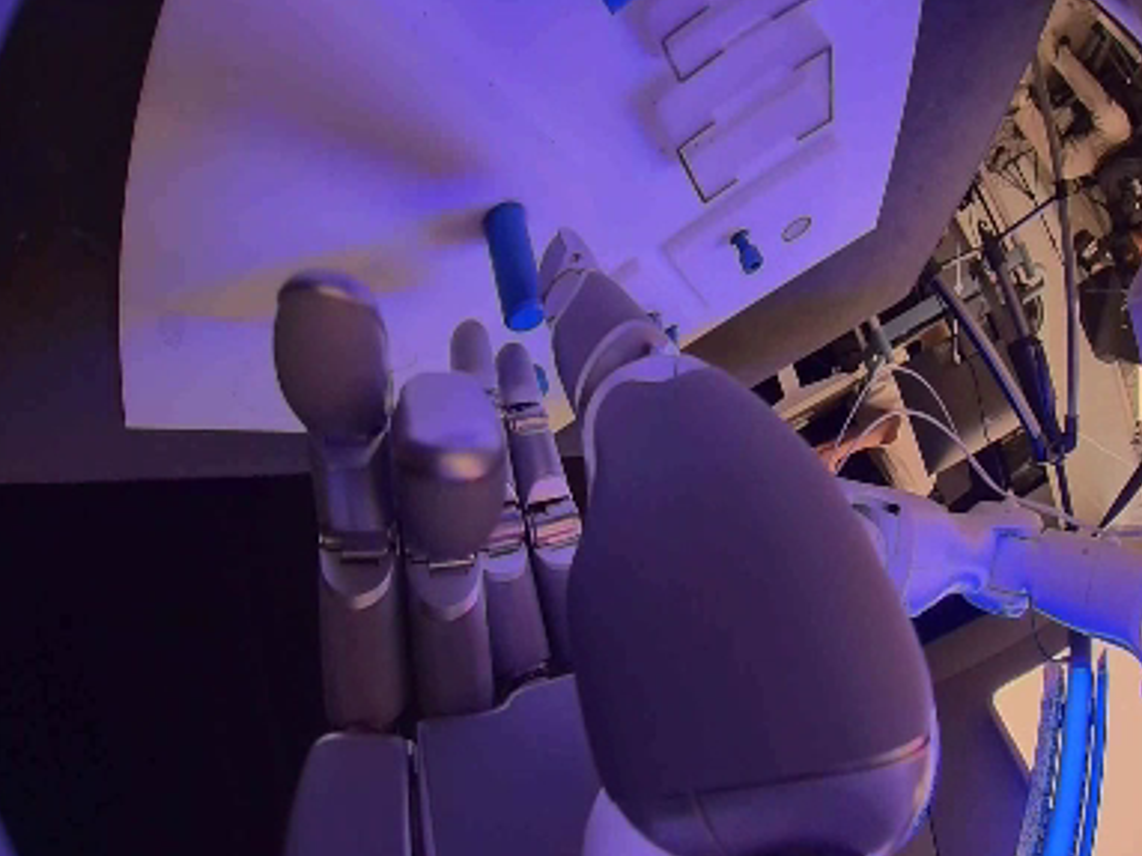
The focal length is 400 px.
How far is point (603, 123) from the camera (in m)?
0.135
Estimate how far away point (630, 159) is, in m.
0.155
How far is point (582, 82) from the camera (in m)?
0.116
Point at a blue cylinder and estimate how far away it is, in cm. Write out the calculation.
Pixel: (514, 269)
Endpoints: (501, 203), (528, 329)
Apparent size = √((528 − 501)² + (329 − 203)²) = 129 px
Physical size ≈ 4.3 cm
Depth = focal length × physical size ÷ apparent size = 400 × 4.3 ÷ 129 = 13.3 cm
